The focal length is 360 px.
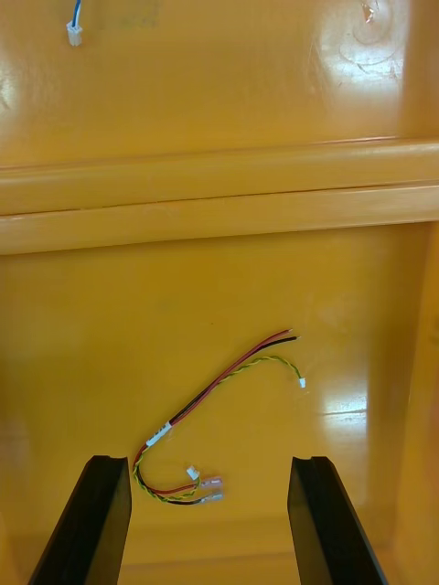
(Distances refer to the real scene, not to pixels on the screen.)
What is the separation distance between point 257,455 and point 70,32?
0.277m

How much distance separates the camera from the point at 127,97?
0.600 ft

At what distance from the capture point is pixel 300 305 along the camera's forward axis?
223mm

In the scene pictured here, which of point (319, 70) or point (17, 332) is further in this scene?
point (17, 332)

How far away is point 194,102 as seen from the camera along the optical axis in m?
0.185

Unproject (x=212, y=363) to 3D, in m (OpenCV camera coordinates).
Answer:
(0.001, 0.046, 0.234)

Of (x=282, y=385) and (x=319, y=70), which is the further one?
(x=282, y=385)

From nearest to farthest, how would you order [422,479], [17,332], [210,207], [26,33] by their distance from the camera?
[210,207] < [26,33] < [17,332] < [422,479]

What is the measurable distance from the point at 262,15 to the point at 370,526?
14.09 inches

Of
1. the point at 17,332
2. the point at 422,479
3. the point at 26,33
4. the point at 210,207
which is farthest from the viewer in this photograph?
the point at 422,479

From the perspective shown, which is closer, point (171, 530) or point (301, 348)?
point (301, 348)

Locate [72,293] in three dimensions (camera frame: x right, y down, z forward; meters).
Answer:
(-0.083, 0.001, 0.215)

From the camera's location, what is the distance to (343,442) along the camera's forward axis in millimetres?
259

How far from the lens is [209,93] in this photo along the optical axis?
184mm

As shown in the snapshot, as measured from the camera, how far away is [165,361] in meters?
0.232

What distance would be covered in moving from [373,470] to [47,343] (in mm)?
251

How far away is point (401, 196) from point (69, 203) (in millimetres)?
128

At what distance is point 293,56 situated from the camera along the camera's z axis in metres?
0.180

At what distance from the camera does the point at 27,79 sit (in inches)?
7.03

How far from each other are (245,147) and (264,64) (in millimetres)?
41

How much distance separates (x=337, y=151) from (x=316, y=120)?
67mm

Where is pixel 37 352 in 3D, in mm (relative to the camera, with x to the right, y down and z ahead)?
(-110, 38, 227)

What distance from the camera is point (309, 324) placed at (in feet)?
0.747
